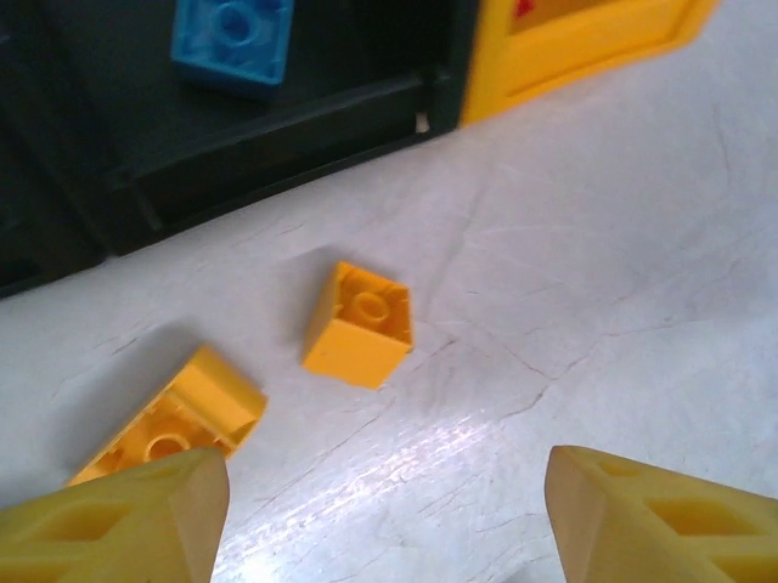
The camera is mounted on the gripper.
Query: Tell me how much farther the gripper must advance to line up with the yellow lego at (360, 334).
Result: Still 0.071 m.
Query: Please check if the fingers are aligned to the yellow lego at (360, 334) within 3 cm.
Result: yes
